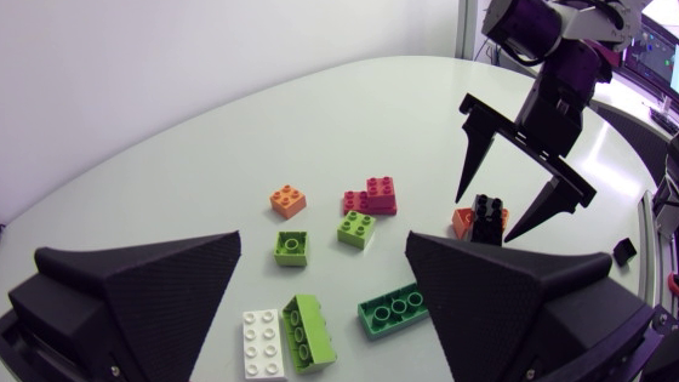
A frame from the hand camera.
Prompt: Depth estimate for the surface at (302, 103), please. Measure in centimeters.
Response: 57.3 cm

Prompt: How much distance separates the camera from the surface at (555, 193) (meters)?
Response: 0.185 m

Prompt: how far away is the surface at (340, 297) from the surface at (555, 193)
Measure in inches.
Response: 8.6 in

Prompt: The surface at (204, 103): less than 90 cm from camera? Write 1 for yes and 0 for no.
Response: 1

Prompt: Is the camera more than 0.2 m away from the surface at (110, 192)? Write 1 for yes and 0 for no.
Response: 1

